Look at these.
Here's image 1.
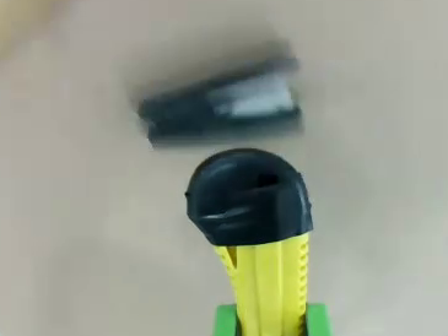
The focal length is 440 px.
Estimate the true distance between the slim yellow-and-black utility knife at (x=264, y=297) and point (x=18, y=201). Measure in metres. It's about 0.283m.
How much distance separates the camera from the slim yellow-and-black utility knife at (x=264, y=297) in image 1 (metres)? Looks like 0.129m.
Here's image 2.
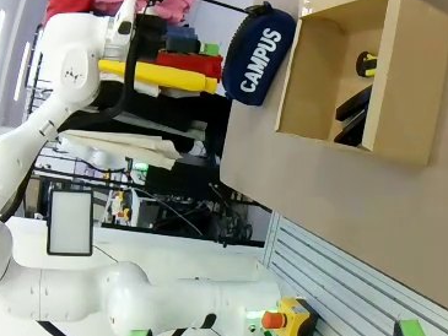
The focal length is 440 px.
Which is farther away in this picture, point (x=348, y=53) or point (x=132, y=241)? Point (x=132, y=241), it's more distant.
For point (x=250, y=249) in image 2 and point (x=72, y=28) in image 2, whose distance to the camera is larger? I'd go with point (x=250, y=249) in image 2.
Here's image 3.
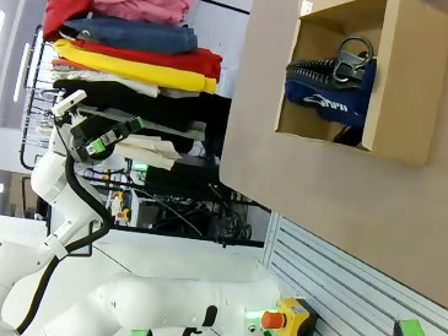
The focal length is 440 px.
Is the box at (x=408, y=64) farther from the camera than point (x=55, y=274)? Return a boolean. False
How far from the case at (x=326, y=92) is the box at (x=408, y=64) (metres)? Estimated: 0.098m.
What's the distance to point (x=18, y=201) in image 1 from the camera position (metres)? 0.344m from the camera.
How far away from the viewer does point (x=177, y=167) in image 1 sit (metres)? Approximately 0.352m.
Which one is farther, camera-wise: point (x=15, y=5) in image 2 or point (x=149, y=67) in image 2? That would be point (x=15, y=5) in image 2.
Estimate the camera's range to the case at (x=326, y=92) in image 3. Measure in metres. Looks like 0.491m.
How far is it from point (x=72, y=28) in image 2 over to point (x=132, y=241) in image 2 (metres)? I get 0.632m.
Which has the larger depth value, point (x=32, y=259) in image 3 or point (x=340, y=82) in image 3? Looks like point (x=32, y=259) in image 3.
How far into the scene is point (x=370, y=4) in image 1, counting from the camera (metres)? Point (x=370, y=4) in image 1 sits about 0.335m away.
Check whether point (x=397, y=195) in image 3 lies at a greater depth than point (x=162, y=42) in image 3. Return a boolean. False
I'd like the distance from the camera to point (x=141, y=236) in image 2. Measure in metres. That's 1.235m.
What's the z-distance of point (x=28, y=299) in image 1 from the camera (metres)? Approximately 0.365m.
